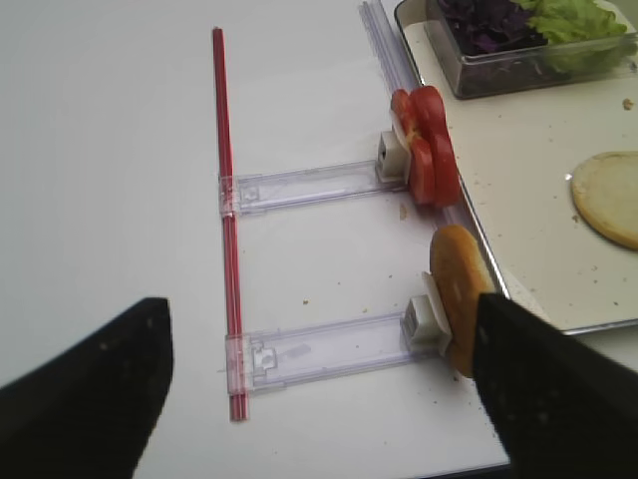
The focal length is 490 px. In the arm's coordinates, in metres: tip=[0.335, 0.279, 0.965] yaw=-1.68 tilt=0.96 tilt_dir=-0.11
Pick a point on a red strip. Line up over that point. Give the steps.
Red strip: at (231, 263)
Where the gripper would land: (323, 452)
Gap right in the image ≈ -0.065 m
Gap up in the image ≈ 0.123 m
Image right, in the arm's axes = (cos(yaw), sin(yaw)) = (cos(-1.68), sin(-1.68)) = (-0.109, -0.994)
Image up, in the arm's axes = (-sin(yaw), cos(yaw)) = (0.994, -0.109)
Move = gap right × image right + gap up × image up = -0.065 × (-0.109, -0.994) + 0.123 × (0.994, -0.109) = (0.129, 0.051) m
Goal = tip + move = (0.335, 0.279) + (0.129, 0.051) = (0.464, 0.330) m
Length of the move = √(0.129² + 0.051²) = 0.139 m
Lined up before the move (within 0.02 m)? 0.139 ≥ 0.02, so no
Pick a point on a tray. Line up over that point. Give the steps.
Tray: at (521, 142)
Where the gripper would land: (323, 452)
Gap right in the image ≈ 0.169 m
Gap up in the image ≈ 0.230 m
Image right, in the arm's axes = (cos(yaw), sin(yaw)) = (cos(-1.68), sin(-1.68)) = (-0.109, -0.994)
Image up, in the arm's axes = (-sin(yaw), cos(yaw)) = (0.994, -0.109)
Move = gap right × image right + gap up × image up = 0.169 × (-0.109, -0.994) + 0.230 × (0.994, -0.109) = (0.210, -0.193) m
Goal = tip + move = (0.335, 0.279) + (0.210, -0.193) = (0.545, 0.086) m
Length of the move = √(0.210² + (-0.193)²) = 0.285 m
Lined up before the move (within 0.02 m)? 0.285 ≥ 0.02, so no
